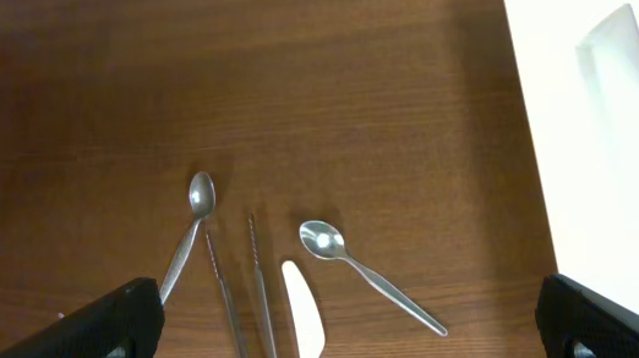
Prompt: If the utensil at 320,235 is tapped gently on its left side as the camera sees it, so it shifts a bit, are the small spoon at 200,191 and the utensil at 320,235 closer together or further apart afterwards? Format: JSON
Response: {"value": "further apart"}

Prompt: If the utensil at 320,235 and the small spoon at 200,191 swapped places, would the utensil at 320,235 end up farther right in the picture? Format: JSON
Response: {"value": "no"}

